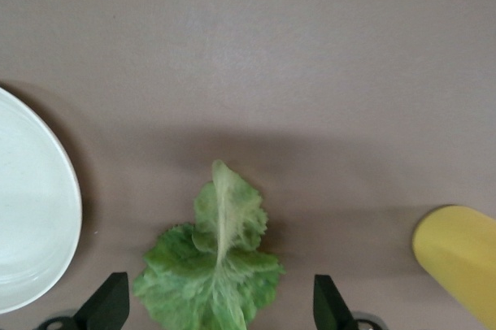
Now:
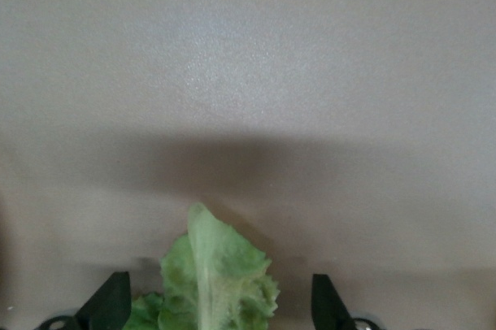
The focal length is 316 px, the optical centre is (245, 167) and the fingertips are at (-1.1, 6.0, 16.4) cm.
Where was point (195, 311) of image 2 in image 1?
[215, 230]
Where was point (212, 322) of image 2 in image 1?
[226, 234]
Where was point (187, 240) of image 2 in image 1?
[211, 183]
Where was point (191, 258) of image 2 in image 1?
[213, 194]
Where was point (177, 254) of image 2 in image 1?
[204, 195]
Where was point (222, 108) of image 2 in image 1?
[231, 103]
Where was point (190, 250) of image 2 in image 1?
[213, 190]
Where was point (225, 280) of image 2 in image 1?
[234, 207]
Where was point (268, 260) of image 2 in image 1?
[260, 197]
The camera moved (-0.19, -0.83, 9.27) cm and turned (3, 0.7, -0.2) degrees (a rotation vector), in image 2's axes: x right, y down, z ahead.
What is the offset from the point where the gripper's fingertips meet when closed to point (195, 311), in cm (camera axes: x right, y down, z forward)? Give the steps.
Match in image 1: (215, 230)
Lens distortion: small
Corrected for the turn = (215, 230) rotated by (-3, -0.7, 0.2) degrees = (210, 247)
Parallax in y = 247 − 311 = -64 px
Pixels from centre = 247 − 167 = 80 px
Depth = (focal length × move down − pixels from centre × move ahead) ÷ parallax = (316 × (-0.83) − 80 × 9.27) ÷ (-64) = (-262.28 − 741.6) ÷ (-64) = -1003.88 ÷ (-64) = 15.7 cm
Right of the camera = (x − centre x) × depth ÷ focal length = (195 − 245) × 15.7 ÷ 316 = -2.5 cm
Down from the camera = (y − centre y) × depth ÷ focal length = (311 − 167) × 15.7 ÷ 316 = 7.2 cm
From the fingertips = (right, down, depth) − fingertips = (-2.5, 7.2, 15.7) − (-1.1, 6.0, 16.4) = (-1.4, 1.2, -0.7) cm
Between the fingers? maybe
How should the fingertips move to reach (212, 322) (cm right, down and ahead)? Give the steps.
Match in image 1: (226, 234)
Lens distortion: small
Corrected for the turn = (226, 234) rotated by (-3, -0.7, 0.2) degrees = (222, 251)
Parallax in y = 251 − 322 = -71 px
Pixels from centre = 251 − 167 = 84 px
Depth = (focal length × move down − pixels from centre × move ahead) ÷ parallax = (316 × (-0.83) − 84 × 9.27) ÷ (-71) = (-262.28 − 778.68) ÷ (-71) = -1040.96 ÷ (-71) = 14.7 cm
Right of the camera = (x − centre x) × depth ÷ focal length = (212 − 245) × 14.7 ÷ 316 = -1.5 cm
Down from the camera = (y − centre y) × depth ÷ focal length = (322 − 167) × 14.7 ÷ 316 = 7.2 cm
From the fingertips = (right, down, depth) − fingertips = (-1.5, 7.2, 14.7) − (-1.1, 6.0, 16.4) = (-0.4, 1.2, -1.7) cm
Between the fingers? maybe
